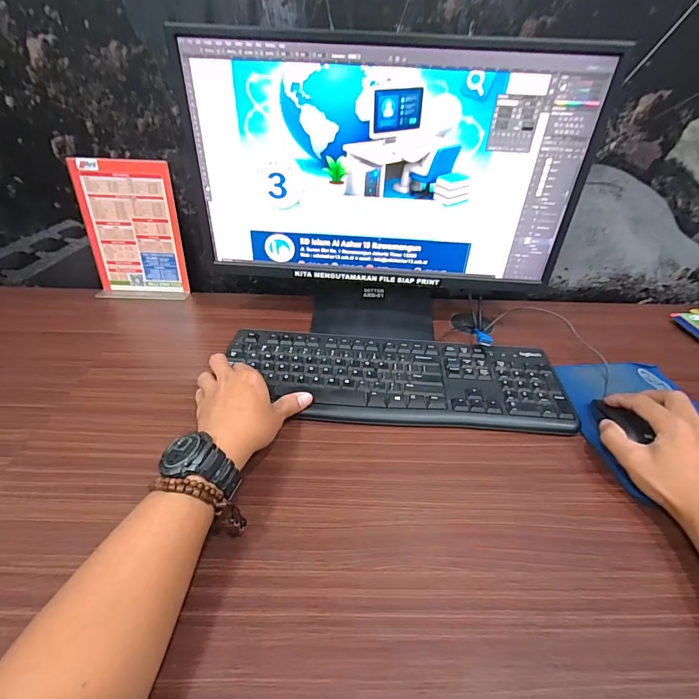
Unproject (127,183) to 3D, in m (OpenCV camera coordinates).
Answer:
(-0.345, -0.258, 0.604)

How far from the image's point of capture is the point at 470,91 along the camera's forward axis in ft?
1.442

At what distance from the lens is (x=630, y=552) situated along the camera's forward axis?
34.3 centimetres

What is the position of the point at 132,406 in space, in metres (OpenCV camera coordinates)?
(-0.261, 0.068, 0.467)

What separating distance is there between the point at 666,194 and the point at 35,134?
972 millimetres

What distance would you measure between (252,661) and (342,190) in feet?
1.618

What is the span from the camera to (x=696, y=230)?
2.164ft

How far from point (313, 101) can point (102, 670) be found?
1.756 ft

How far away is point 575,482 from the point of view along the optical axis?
40.0 cm

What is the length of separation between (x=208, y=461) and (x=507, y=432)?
1.039ft

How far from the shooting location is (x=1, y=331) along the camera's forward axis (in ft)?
1.901

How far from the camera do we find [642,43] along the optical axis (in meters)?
0.514

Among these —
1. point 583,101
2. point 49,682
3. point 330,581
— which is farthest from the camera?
point 583,101

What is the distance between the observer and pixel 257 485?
1.271 feet

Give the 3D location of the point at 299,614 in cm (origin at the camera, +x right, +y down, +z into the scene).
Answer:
(-3.8, 20.3, 29.8)

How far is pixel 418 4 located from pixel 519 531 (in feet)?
2.009

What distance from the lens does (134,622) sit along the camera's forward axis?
236mm

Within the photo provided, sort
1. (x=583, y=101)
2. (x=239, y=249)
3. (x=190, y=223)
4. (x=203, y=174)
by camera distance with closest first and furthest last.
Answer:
(x=583, y=101) < (x=203, y=174) < (x=239, y=249) < (x=190, y=223)

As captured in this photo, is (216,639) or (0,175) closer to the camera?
(216,639)

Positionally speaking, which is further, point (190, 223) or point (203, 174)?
point (190, 223)

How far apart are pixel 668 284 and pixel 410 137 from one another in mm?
591

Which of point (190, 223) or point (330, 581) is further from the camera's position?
point (190, 223)

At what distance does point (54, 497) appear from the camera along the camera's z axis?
0.371 metres
